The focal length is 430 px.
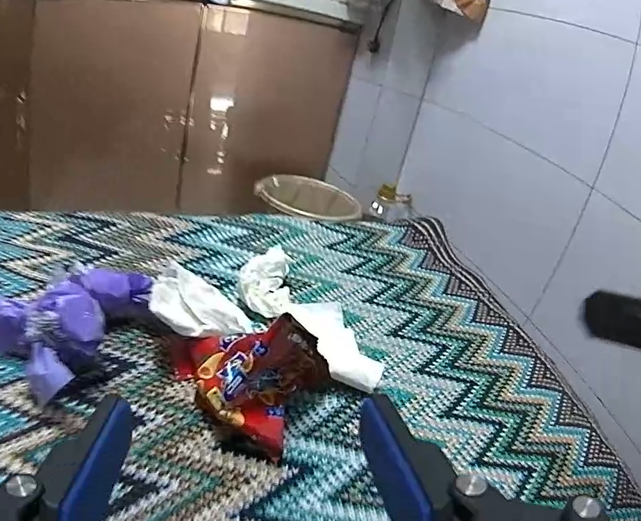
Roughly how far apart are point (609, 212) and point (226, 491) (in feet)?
2.526

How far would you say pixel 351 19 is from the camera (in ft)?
3.584

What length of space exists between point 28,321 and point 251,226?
0.255 meters

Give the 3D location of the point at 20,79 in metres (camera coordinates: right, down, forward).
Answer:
(-0.685, -0.452, 0.762)

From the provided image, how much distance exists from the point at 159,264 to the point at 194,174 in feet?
3.039

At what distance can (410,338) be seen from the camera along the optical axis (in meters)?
0.341

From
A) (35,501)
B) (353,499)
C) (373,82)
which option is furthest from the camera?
(373,82)

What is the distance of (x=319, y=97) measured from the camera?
120.5 centimetres

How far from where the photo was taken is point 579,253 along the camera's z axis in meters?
0.713

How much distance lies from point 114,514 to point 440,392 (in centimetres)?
23.1

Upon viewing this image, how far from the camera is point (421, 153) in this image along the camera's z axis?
1149 mm

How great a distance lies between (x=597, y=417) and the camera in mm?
639

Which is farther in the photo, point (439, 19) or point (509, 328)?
point (439, 19)

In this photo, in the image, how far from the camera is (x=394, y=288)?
1.323ft

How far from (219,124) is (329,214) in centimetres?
40.4

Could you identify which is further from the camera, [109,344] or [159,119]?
[159,119]

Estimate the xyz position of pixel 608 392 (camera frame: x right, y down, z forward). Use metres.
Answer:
(0.542, 0.224, 0.627)

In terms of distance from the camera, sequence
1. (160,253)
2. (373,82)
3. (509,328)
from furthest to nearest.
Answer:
1. (373,82)
2. (509,328)
3. (160,253)

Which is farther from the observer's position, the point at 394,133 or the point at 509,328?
the point at 394,133

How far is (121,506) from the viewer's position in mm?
157

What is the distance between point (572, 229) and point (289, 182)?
76.0cm

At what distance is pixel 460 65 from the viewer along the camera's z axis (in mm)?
983

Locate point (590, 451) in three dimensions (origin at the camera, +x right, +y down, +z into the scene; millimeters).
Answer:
(227, 145, 270)
